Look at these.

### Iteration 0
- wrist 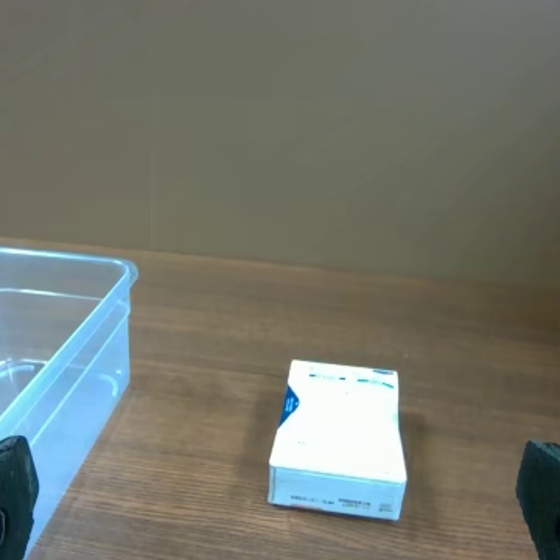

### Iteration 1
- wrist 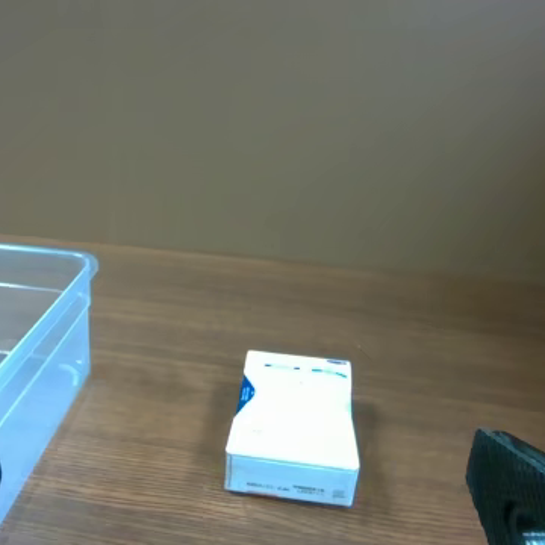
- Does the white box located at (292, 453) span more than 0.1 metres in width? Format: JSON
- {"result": false}
